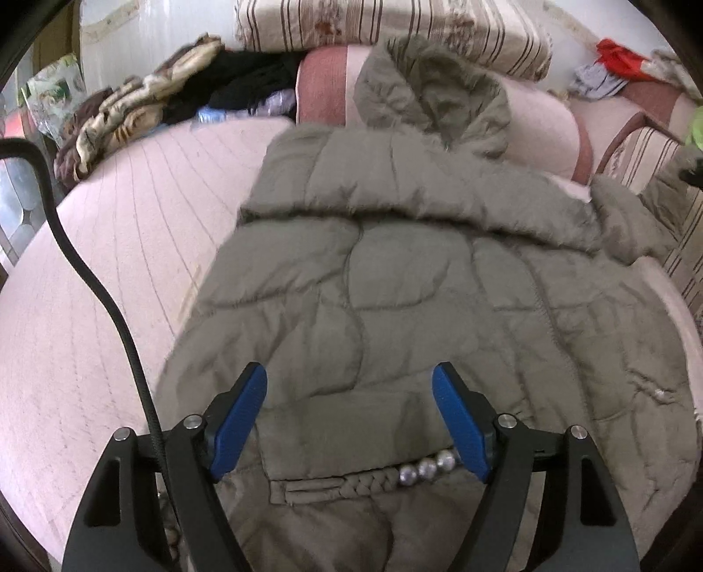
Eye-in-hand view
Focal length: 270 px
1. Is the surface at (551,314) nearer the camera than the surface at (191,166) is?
yes
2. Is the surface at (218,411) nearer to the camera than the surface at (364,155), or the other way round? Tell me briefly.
That's the surface at (218,411).
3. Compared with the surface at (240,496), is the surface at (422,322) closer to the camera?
no
